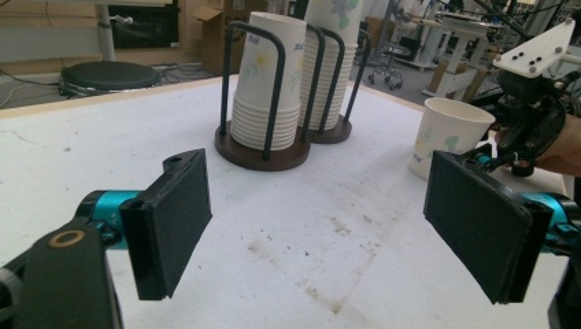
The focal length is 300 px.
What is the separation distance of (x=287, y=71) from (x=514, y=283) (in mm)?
243

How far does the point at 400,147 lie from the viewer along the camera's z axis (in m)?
0.411

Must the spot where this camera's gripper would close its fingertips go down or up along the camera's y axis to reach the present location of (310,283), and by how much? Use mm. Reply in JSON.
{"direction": "down", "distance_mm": 71}

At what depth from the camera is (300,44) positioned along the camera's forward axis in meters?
0.277

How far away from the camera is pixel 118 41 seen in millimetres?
2446

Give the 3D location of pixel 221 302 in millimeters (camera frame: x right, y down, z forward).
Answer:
(-41, 81, 174)

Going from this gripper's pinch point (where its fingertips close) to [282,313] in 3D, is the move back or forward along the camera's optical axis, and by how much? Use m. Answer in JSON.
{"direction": "forward", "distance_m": 0.061}

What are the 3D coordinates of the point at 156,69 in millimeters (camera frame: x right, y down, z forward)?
(-1185, -845, 2622)

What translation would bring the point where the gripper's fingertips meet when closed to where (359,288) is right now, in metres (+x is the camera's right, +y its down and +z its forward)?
(0.037, 0.076, 0.085)

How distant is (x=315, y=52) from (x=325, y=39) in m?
0.018

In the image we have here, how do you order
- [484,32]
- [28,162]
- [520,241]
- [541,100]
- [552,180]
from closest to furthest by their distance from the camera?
[520,241] → [28,162] → [541,100] → [552,180] → [484,32]

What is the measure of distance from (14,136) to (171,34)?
2.854m

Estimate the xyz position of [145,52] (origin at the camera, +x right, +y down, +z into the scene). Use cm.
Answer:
(-129.5, -100.1, 264.6)

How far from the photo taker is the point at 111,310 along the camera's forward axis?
4.4cm

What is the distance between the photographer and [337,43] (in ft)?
1.057

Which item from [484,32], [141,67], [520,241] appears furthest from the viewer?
[484,32]

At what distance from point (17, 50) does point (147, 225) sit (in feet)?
7.561

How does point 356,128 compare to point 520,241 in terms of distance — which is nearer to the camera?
point 520,241

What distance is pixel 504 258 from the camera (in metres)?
0.070

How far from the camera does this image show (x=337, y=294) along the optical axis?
0.192 metres

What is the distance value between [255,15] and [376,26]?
13.523 feet

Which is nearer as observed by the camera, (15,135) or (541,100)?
(15,135)

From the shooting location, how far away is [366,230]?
250 millimetres

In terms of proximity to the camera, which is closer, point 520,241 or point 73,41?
point 520,241

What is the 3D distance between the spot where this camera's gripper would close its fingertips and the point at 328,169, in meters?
0.215

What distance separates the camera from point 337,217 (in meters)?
0.259

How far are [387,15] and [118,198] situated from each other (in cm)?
435.6
